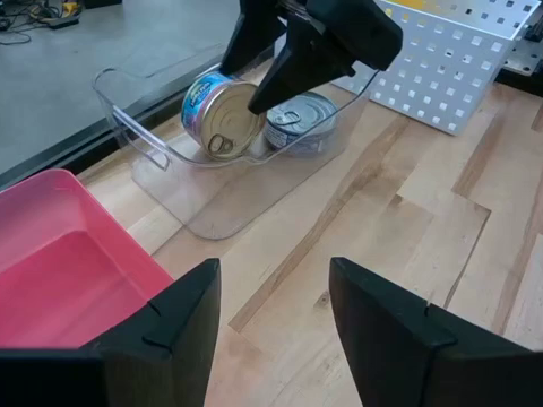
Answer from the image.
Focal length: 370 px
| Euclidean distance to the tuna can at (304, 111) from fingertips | 33 centimetres |
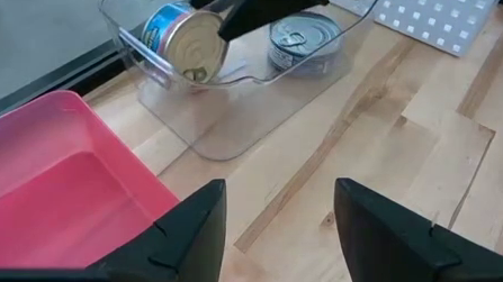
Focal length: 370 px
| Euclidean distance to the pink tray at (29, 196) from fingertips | 28 centimetres |
